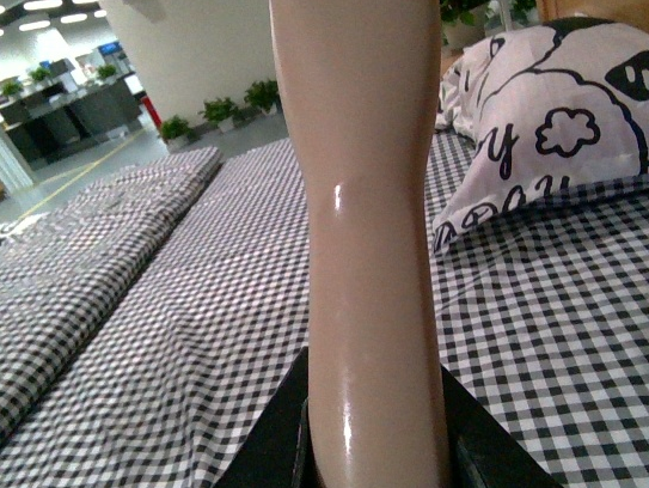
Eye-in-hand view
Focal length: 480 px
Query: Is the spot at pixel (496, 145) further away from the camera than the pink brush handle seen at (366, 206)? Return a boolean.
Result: true
